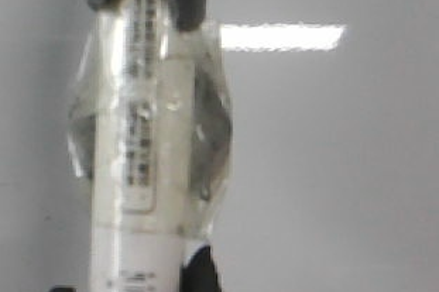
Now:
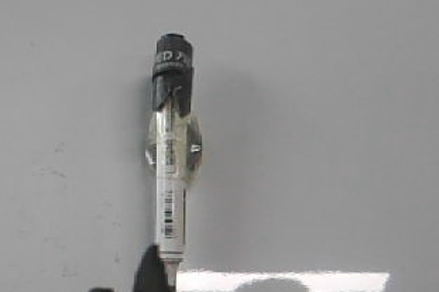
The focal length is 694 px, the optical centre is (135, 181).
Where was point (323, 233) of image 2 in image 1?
out of view
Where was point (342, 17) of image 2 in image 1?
out of view
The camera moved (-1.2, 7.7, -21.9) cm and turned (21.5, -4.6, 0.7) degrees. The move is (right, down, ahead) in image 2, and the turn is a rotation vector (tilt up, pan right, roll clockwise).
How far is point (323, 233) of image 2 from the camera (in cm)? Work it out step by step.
In image 1: out of view, so can't triangulate
Estimated depth ≈ 35.9 cm
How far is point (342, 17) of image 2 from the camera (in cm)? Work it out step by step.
In image 1: out of view, so can't triangulate
Estimated depth ≈ 38.5 cm
